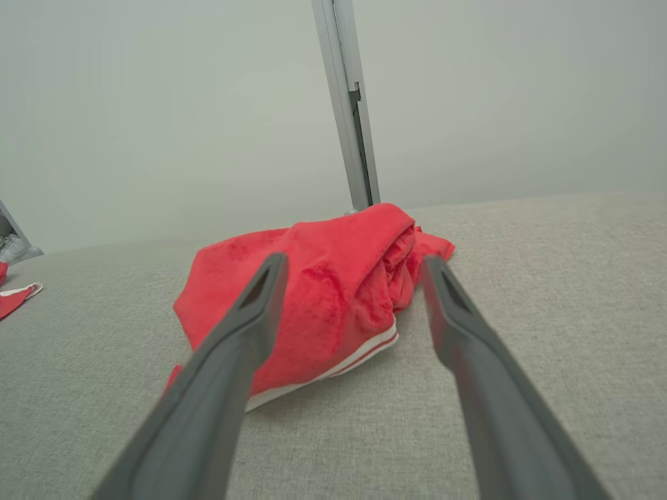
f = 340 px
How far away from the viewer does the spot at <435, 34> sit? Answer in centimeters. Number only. 55.7
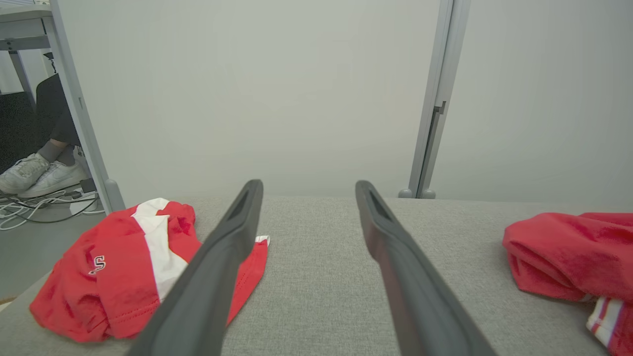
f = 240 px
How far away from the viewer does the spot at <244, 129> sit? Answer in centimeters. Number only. 69.1
